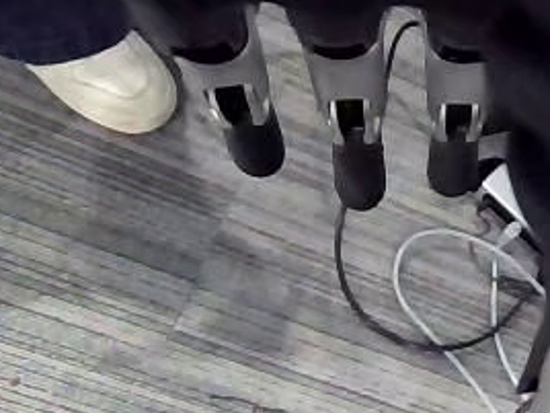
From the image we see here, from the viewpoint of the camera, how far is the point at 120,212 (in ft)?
2.08

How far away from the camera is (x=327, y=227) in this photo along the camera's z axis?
2.101 ft

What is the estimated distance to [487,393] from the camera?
570 mm

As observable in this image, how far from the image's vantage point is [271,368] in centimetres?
57.7

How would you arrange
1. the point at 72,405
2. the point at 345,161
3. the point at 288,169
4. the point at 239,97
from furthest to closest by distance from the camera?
the point at 288,169 > the point at 72,405 > the point at 345,161 > the point at 239,97

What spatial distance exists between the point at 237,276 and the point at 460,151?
487 millimetres

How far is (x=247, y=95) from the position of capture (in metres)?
0.12

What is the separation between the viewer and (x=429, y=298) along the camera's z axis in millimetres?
611

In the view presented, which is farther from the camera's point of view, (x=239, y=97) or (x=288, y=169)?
(x=288, y=169)

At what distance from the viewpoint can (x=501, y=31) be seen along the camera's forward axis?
0.194 feet

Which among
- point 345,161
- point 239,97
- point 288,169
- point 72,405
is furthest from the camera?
point 288,169

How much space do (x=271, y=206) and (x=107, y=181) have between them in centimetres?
15.1

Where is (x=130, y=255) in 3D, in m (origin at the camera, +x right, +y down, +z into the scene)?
(-0.127, 0.048, 0.618)

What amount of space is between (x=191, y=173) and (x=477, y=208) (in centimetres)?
29.8

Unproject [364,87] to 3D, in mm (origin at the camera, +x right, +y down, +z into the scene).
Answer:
(18, -23, 123)

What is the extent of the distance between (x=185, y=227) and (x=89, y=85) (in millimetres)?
156

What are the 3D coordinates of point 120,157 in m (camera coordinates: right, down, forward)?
(-0.141, -0.043, 0.660)

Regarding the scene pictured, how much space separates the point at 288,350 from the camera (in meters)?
0.58

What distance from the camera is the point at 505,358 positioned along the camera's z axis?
58.6cm

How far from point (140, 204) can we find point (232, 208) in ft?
0.27

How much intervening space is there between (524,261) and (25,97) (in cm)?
51.9

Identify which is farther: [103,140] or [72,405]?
[103,140]

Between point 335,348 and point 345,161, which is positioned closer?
point 345,161
